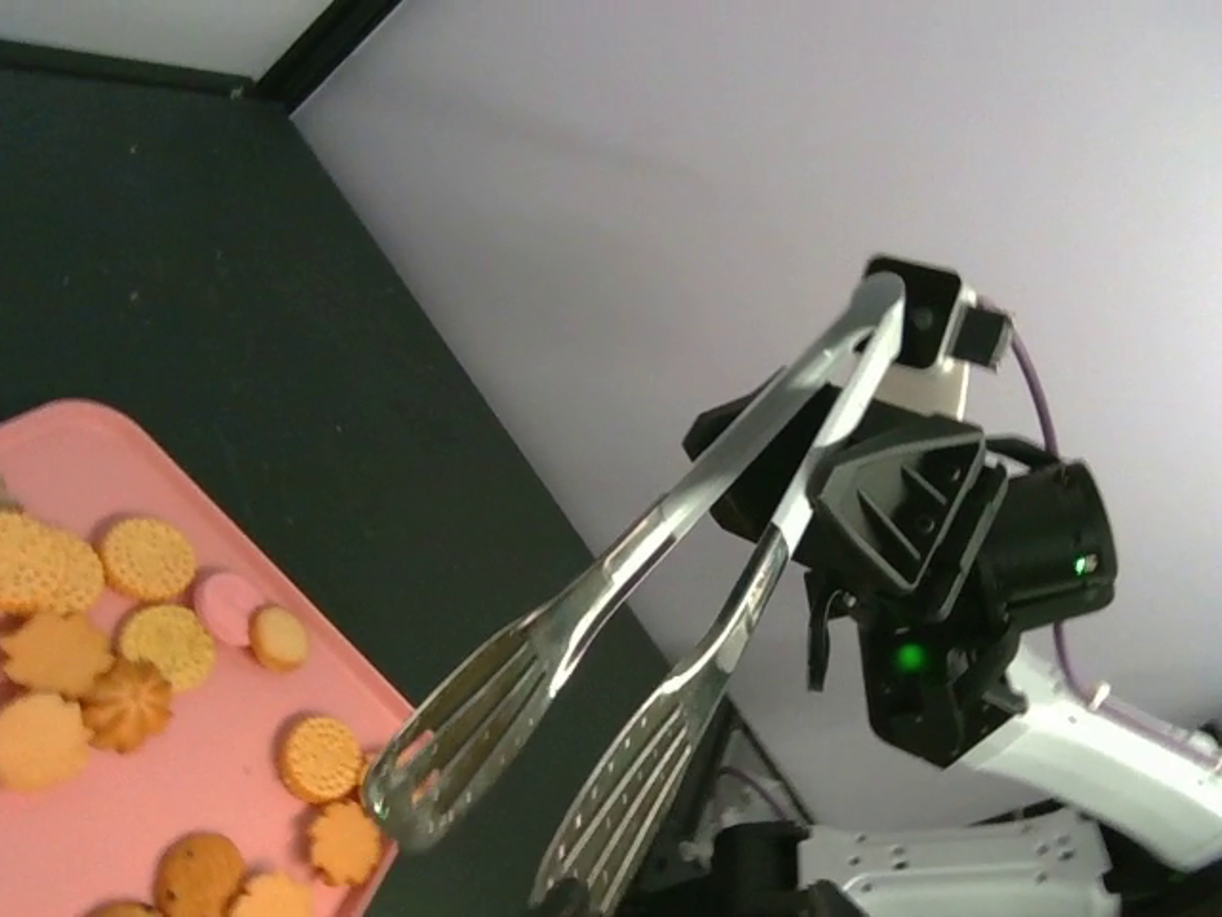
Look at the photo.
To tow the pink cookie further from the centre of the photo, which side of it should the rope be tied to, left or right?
left
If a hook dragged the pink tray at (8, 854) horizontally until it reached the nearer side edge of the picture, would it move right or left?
left
